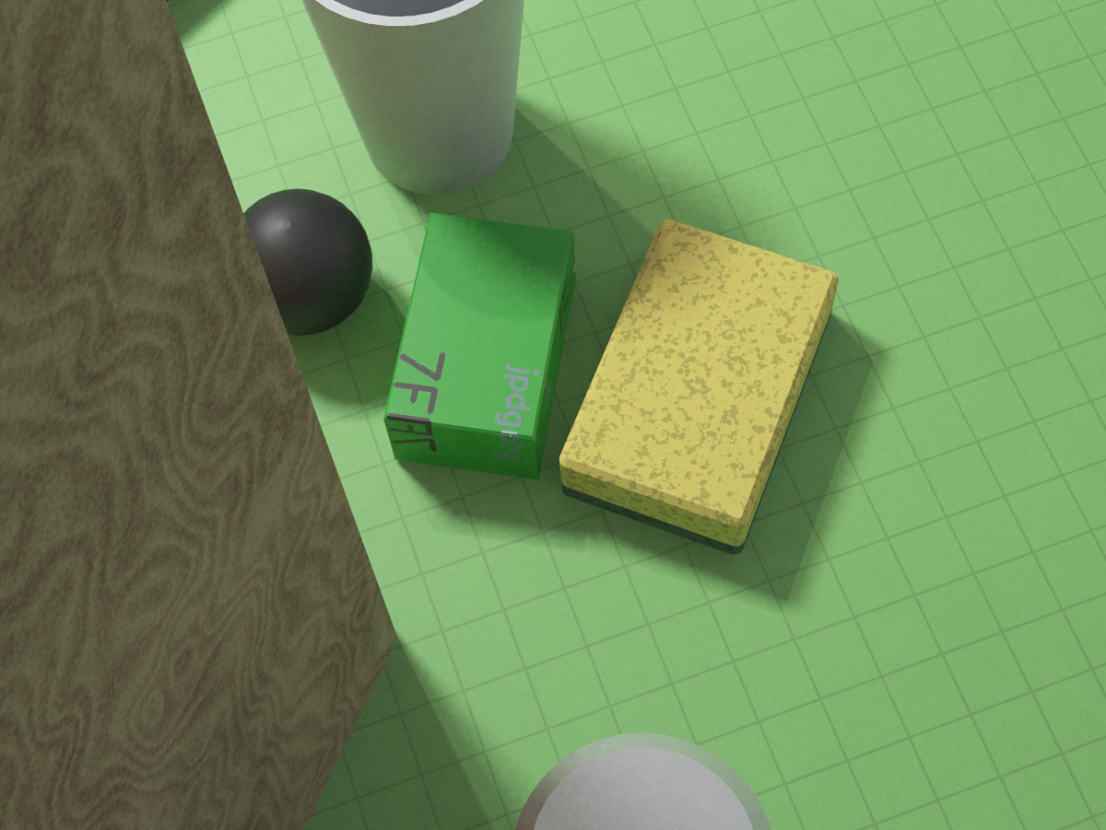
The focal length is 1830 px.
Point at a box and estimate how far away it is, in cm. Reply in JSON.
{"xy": [482, 346], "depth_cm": 52.2}
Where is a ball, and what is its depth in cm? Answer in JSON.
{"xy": [311, 257], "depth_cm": 52.5}
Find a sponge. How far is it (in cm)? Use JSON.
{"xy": [699, 385], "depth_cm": 52.1}
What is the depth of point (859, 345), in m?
0.552
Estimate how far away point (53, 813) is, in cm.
32.3
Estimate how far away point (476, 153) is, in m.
0.561
